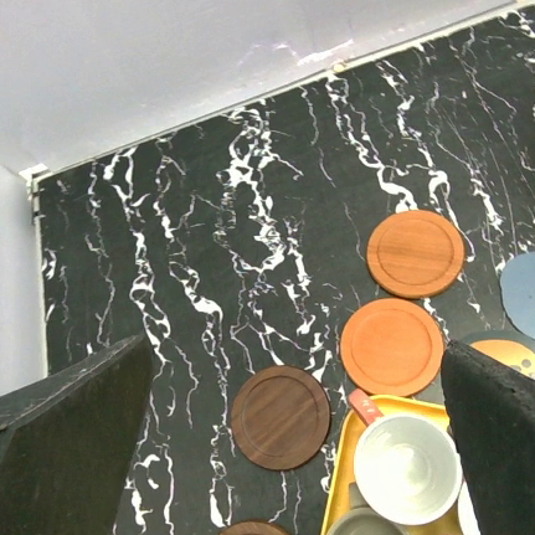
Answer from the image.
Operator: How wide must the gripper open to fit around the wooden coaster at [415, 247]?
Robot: 0.087 metres
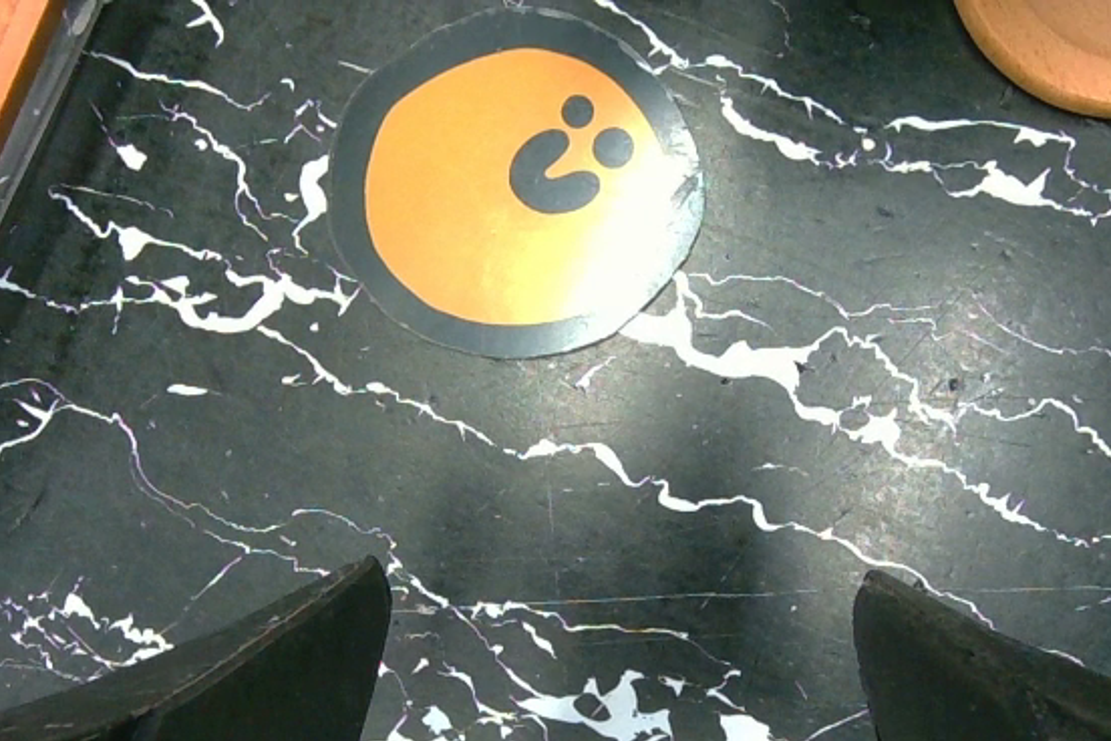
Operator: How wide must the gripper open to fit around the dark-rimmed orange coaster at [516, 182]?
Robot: 0.087 metres
